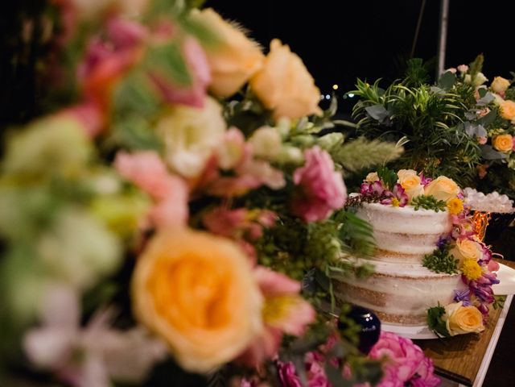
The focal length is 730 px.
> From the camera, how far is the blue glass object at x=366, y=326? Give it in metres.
~0.936 m
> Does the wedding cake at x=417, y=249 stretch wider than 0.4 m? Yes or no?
No
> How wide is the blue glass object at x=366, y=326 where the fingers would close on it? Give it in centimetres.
~6.0 cm
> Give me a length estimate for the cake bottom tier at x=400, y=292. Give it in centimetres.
~22.2 cm
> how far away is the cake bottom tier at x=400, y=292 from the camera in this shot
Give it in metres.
~1.248 m
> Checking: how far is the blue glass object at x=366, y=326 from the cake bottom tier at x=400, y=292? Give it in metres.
~0.329 m
